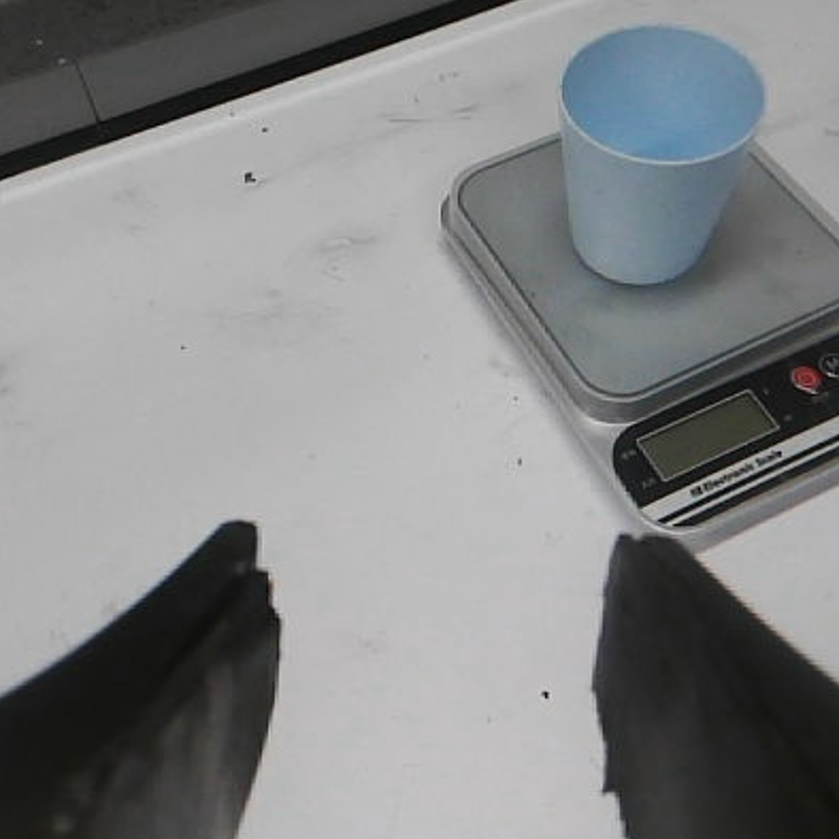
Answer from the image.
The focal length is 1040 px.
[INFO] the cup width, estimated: 6.5 centimetres
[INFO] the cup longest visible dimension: 9.8 centimetres
